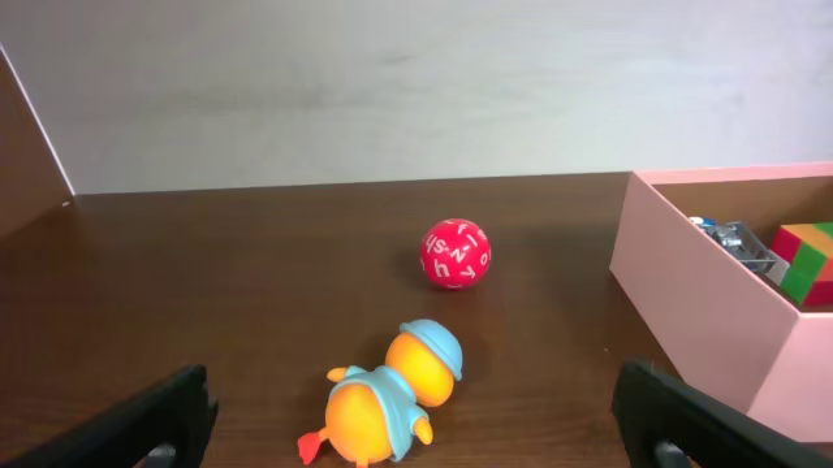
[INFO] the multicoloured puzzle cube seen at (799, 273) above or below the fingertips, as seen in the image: above
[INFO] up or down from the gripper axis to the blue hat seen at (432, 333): down
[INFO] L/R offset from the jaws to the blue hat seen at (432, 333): 1 cm right
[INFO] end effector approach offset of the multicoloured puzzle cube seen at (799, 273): 23 cm
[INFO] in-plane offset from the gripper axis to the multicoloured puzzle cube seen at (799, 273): 32 cm right / 11 cm down
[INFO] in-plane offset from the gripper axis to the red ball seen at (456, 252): 3 cm right / 10 cm down
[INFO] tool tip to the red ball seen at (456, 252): 28 cm
